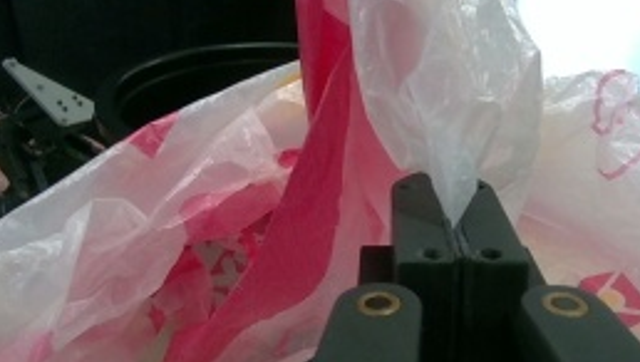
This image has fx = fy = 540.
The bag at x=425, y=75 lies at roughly one hundred four millimetres from the camera.
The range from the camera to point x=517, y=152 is one hundred twenty millimetres.
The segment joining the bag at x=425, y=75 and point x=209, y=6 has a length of one thousand four hundred eighty-one millimetres.
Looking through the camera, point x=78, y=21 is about one thousand three hundred thirty-one millimetres away.
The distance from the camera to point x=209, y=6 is one thousand four hundred eighty-three millimetres.
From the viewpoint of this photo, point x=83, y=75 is one thousand three hundred eighty-nine millimetres away.
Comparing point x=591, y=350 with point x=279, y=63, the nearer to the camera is point x=591, y=350.
